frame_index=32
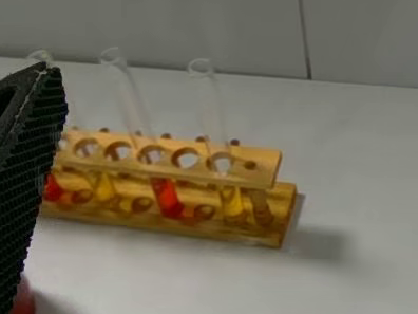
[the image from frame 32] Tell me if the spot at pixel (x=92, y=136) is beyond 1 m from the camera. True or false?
False
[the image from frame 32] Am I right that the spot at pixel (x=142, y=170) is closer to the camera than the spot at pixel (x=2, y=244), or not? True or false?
False
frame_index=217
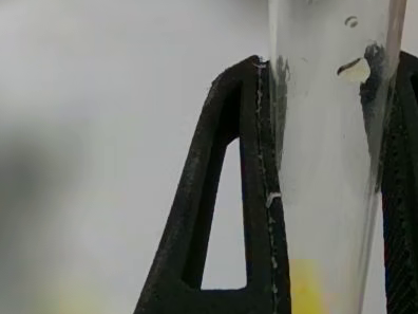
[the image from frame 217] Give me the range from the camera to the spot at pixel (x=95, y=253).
0.213 m
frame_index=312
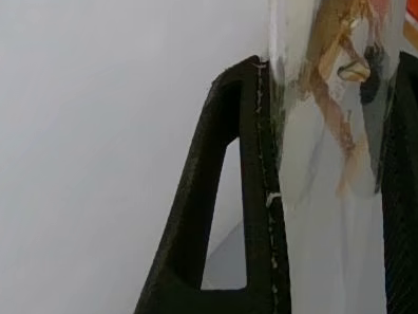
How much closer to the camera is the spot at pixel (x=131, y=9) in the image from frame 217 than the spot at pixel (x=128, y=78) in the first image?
0.557 m
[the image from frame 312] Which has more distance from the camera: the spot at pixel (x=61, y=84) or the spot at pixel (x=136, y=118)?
The spot at pixel (x=136, y=118)
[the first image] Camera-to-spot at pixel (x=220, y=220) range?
0.597 m
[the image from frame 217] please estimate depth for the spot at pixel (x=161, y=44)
0.196 m
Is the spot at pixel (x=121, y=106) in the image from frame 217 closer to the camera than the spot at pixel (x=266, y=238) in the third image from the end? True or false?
True
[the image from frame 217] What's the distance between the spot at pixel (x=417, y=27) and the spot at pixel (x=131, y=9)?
0.141 m
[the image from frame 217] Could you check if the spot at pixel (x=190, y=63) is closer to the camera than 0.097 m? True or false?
False
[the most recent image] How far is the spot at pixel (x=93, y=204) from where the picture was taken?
0.388 m
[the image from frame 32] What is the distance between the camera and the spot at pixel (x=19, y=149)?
0.106 m
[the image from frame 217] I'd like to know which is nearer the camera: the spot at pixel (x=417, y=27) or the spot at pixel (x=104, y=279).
The spot at pixel (x=104, y=279)
